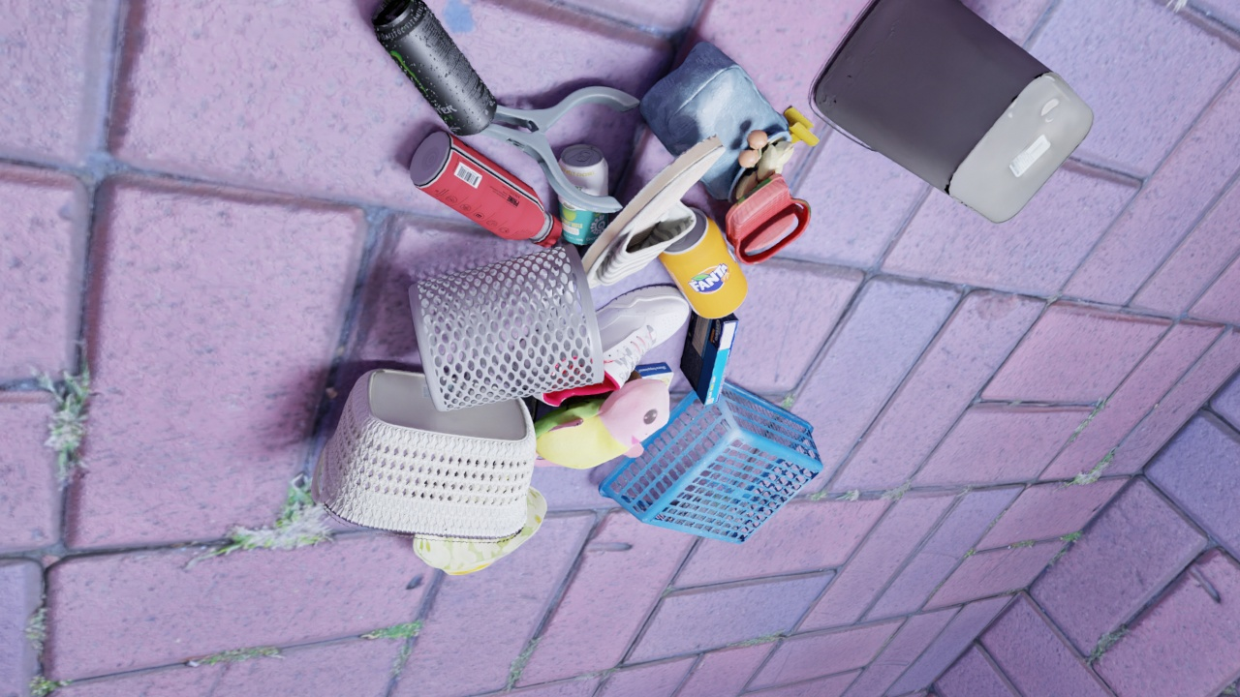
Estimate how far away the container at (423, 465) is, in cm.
103.0
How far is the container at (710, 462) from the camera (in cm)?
141.0
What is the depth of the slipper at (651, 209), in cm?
95.9
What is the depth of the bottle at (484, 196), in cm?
91.6
